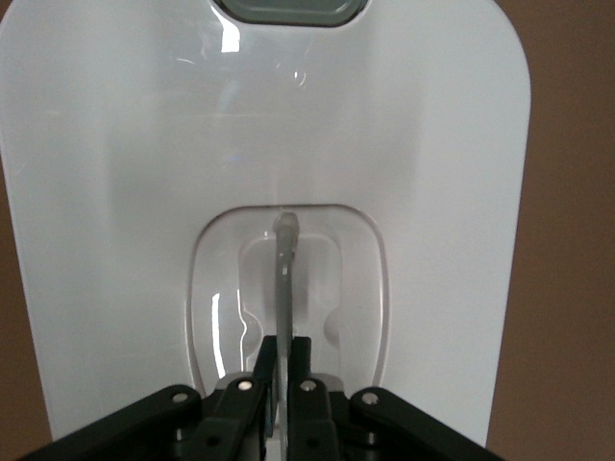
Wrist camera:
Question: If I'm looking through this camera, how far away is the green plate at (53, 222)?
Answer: green plate not visible

